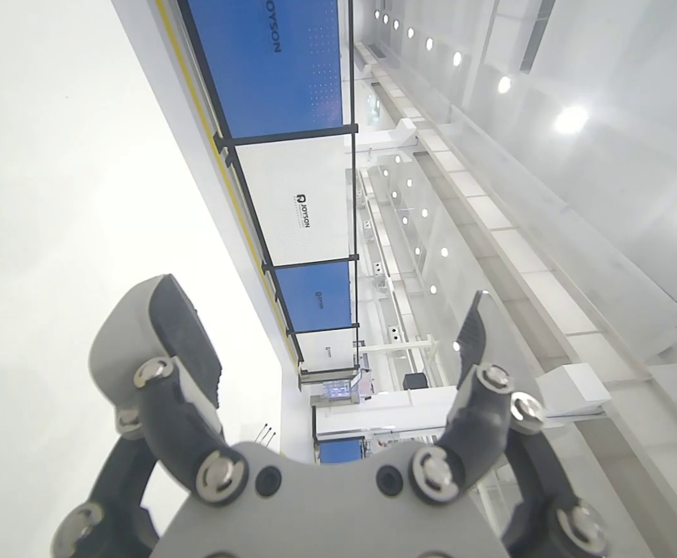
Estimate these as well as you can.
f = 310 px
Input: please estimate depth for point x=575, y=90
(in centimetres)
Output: 315.9 cm.
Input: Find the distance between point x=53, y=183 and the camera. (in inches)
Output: 8.5 in.
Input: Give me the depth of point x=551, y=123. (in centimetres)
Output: 349.7 cm.
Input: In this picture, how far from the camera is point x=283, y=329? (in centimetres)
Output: 370.8 cm.
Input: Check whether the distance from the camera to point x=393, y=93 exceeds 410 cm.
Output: Yes.
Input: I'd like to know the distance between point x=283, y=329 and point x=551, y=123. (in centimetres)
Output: 411.9 cm.
